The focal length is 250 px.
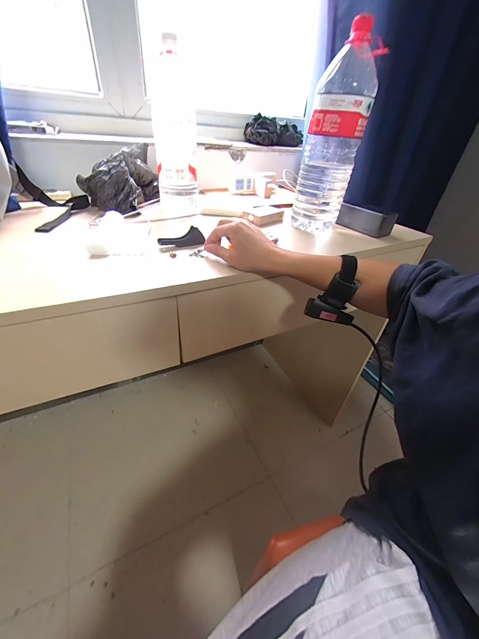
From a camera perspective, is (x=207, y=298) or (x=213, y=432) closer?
(x=207, y=298)

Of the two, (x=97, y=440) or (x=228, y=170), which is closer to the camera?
(x=228, y=170)

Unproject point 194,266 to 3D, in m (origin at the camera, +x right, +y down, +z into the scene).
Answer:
(-0.075, -0.088, 0.418)

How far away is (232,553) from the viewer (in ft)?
2.32

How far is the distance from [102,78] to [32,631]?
4.482 ft

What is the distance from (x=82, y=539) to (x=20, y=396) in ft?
2.12

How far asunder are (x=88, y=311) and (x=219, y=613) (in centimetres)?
79.2

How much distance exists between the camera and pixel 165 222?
0.57m

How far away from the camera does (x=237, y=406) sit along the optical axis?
1088 mm

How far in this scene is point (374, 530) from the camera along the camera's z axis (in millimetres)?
327

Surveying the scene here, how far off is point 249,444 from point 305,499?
0.25 metres

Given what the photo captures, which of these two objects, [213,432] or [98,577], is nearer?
[98,577]

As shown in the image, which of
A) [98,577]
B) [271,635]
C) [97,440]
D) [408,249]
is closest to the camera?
[271,635]

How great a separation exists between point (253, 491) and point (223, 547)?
165 mm

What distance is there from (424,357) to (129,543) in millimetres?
890

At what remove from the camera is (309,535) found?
0.41 meters

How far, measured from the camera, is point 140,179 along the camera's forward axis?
63.2 centimetres

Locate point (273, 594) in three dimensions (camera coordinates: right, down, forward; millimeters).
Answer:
(40, 326, 309)

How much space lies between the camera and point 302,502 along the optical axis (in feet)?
2.77

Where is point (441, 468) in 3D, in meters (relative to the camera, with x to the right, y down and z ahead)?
(0.187, 0.138, 0.244)

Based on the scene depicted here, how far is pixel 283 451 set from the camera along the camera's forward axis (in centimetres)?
95.2

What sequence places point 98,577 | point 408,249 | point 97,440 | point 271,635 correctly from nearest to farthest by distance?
point 271,635 → point 408,249 → point 98,577 → point 97,440

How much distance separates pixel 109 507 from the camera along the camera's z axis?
0.77 metres
